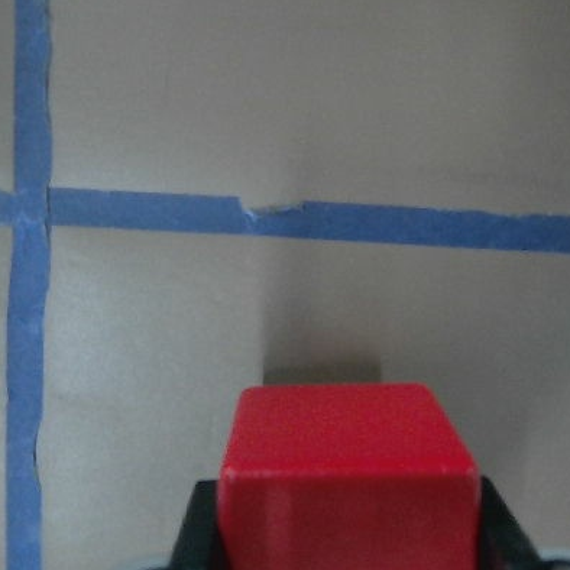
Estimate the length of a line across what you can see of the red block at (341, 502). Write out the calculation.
Physical size ≈ 4.9 cm
Edge pixels: (219, 502), (478, 502)
Size in the image = 478 - 219 = 259 px
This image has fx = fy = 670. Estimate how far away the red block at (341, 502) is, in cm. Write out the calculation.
Depth = focal length * physical size / size in the image = 670 * 4.9 / 259 = 12.7 cm
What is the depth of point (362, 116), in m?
0.17
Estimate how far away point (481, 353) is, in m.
0.18
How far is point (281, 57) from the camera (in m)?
0.17
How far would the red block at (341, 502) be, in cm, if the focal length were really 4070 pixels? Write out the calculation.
Depth = focal length * physical size / size in the image = 4070 * 4.9 / 259 = 77.0 cm
